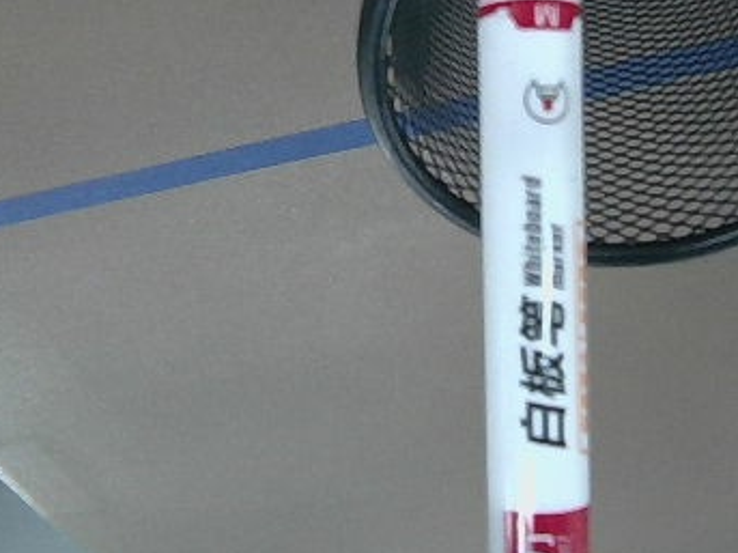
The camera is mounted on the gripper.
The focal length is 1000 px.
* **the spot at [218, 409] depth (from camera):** 16.6 in
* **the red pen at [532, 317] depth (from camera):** 4.9 in
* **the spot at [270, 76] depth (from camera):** 11.5 in
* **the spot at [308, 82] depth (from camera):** 11.5 in
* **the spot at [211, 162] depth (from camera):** 12.7 in
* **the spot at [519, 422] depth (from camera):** 5.0 in
